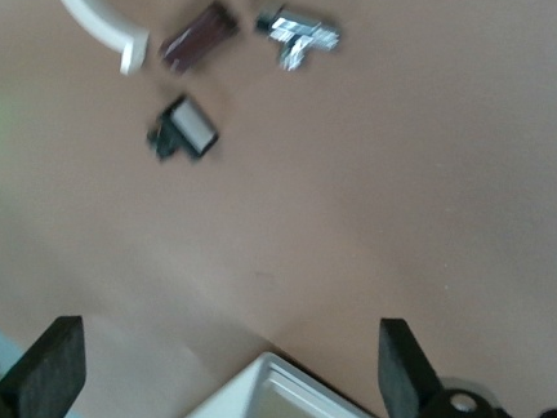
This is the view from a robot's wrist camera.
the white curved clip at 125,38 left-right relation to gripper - Left.
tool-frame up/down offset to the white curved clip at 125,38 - Up: 135 millimeters.
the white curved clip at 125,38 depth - 397 millimeters.
